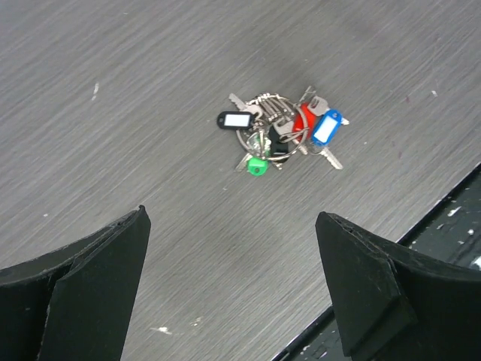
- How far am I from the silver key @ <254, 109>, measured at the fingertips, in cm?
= 22.1
